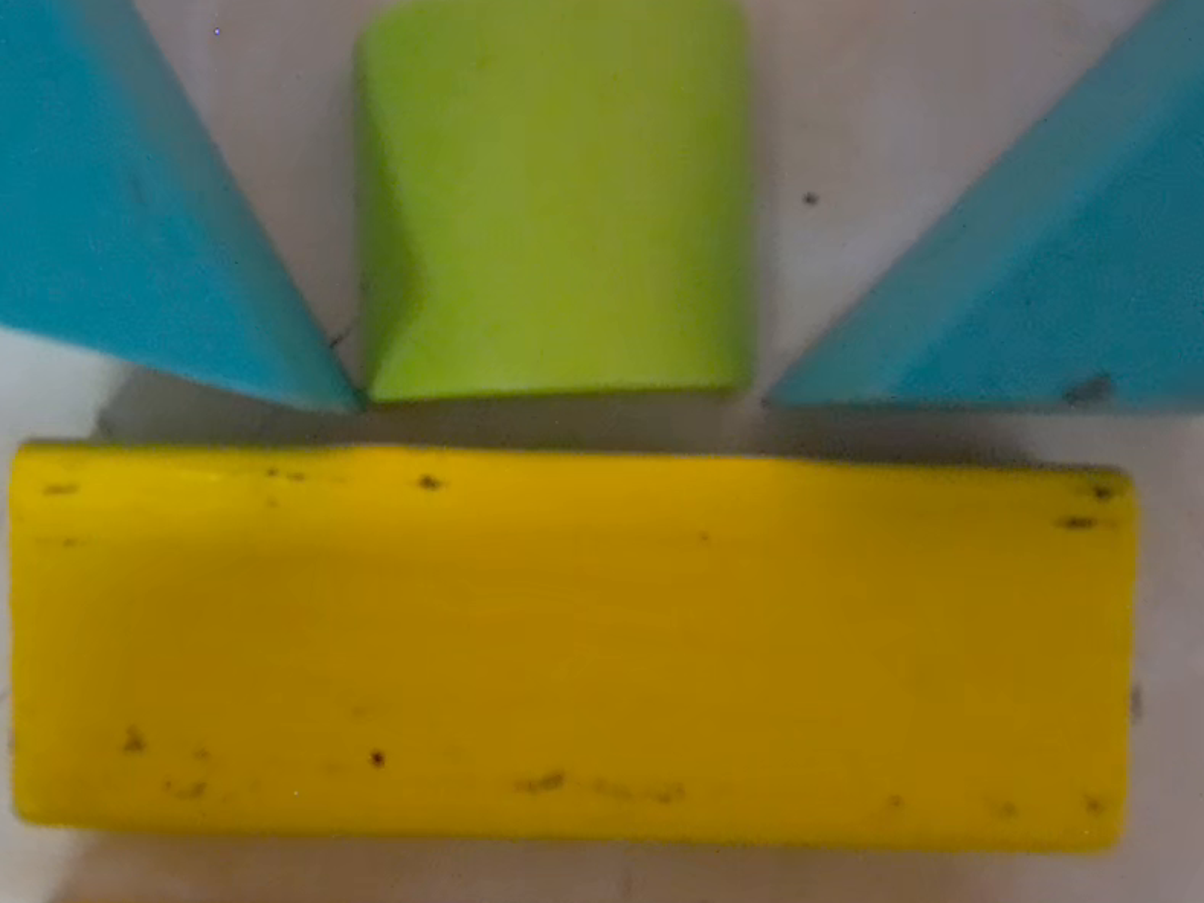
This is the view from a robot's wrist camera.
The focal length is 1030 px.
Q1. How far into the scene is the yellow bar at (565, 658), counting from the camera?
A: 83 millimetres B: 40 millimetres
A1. A

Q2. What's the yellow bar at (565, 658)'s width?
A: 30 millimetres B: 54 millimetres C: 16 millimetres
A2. A

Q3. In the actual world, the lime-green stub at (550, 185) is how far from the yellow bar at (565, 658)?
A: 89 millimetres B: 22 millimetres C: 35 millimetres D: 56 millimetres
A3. C

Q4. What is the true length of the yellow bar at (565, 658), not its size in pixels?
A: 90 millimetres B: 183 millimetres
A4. A

